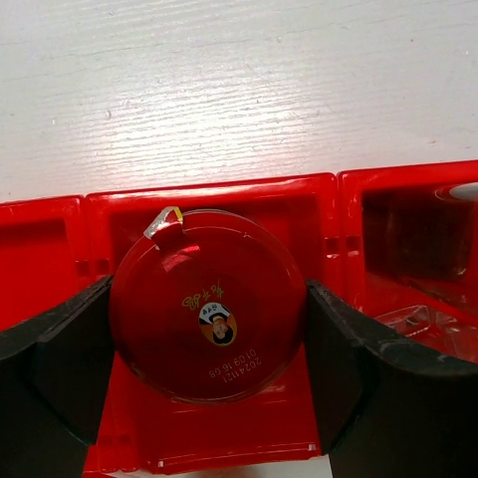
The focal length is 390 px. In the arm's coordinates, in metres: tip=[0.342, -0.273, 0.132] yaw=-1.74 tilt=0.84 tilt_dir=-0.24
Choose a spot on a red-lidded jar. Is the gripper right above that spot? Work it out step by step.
Red-lidded jar: pixel (206, 305)
Spot straight below the gripper: (211, 286)
Offset right in the image ≈ -0.002 m
Offset up in the image ≈ -0.001 m
Image right, in the arm's axes = (cos(yaw), sin(yaw)) = (cos(-1.74), sin(-1.74)) = (-0.168, -0.986)
Image up, in the arm's axes = (-sin(yaw), cos(yaw)) = (0.986, -0.168)
Move = offset right * image right + offset up * image up = -0.002 * (-0.168, -0.986) + (-0.001) * (0.986, -0.168) = (-0.001, 0.002) m
New position = tip + move = (0.342, -0.273) + (-0.001, 0.002) = (0.341, -0.271) m
Distance to move = sqrt((-0.001)^2 + 0.002^2) = 0.002 m
Lined up (within 0.02 m)? 0.002 < 0.02, so yes
